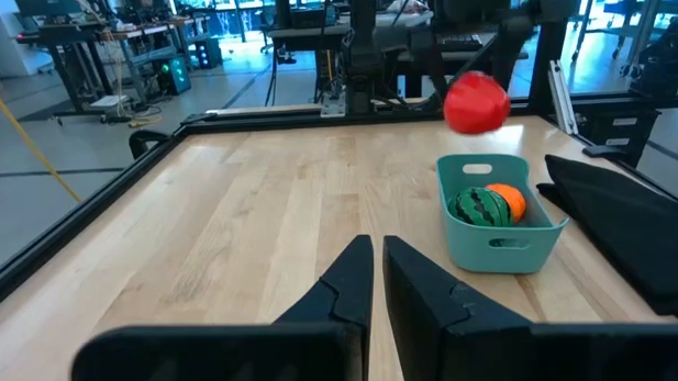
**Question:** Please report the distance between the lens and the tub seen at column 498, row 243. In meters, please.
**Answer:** Roughly 0.316 meters from the viewpoint.

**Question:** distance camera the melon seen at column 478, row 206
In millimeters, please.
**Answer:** Depth: 331 millimeters.

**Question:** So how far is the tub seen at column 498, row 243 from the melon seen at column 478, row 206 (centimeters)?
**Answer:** Around 3.7 centimeters.

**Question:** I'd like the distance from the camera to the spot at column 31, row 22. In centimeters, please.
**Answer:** Roughly 377.7 centimeters from the viewpoint.

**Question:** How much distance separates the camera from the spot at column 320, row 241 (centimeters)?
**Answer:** I'd estimate 39.5 centimeters.

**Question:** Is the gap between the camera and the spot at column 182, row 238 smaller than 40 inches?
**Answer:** yes

